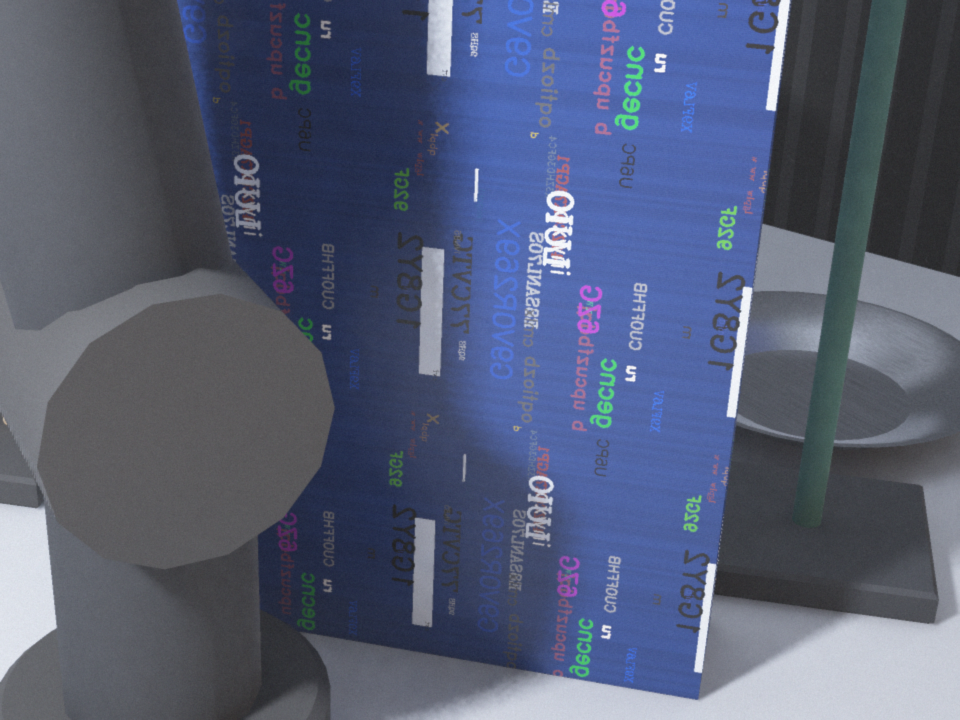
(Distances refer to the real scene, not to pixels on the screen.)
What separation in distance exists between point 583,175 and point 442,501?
13.5 cm

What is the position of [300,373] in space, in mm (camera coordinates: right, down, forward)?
(-50, 4, 434)

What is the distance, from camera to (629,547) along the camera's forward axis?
550 millimetres

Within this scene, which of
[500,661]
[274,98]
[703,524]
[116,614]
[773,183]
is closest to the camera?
[116,614]

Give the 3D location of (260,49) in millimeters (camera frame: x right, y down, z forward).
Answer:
(-70, -99, 499)

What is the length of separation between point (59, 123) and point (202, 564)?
0.143 metres

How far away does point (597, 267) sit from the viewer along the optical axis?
0.506m

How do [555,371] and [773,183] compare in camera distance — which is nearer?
[555,371]

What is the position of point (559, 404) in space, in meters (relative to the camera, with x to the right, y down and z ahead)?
(0.027, 0.015, 0.531)

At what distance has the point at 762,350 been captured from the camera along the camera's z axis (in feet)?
2.717

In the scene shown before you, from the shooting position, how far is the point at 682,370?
516 mm

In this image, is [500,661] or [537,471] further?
[500,661]

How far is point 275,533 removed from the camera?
1.908 feet

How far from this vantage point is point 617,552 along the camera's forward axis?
1.811ft

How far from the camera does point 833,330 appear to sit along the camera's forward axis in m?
0.613

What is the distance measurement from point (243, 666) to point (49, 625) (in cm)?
13.8

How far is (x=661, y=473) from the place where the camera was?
534mm

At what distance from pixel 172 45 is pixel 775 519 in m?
0.360

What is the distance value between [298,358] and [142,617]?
9.7 cm

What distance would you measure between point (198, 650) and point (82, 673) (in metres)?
0.037

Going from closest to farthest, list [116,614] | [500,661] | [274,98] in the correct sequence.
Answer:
1. [116,614]
2. [274,98]
3. [500,661]

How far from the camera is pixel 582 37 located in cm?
47.5
